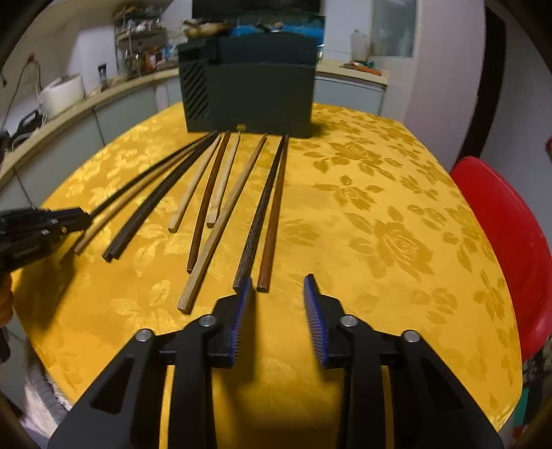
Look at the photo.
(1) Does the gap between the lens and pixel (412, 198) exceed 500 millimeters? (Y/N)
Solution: N.
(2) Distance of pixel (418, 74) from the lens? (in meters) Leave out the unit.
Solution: 0.459
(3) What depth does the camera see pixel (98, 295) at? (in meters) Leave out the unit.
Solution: 0.114
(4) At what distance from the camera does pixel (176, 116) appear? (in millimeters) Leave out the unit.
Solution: 408
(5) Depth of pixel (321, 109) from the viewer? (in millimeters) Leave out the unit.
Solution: 444
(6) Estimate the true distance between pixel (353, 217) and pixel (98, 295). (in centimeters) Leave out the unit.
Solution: 22.4
